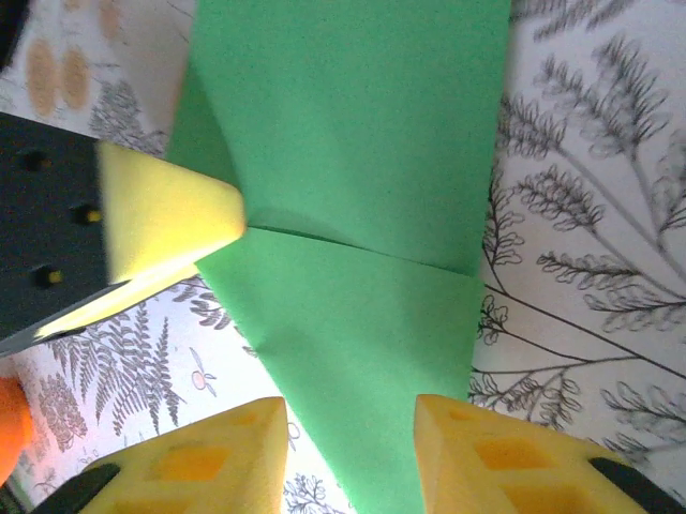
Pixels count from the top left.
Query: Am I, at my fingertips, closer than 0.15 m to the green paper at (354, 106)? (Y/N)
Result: Y
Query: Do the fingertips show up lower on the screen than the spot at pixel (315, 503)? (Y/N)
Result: N
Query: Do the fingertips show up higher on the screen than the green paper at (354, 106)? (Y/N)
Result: N
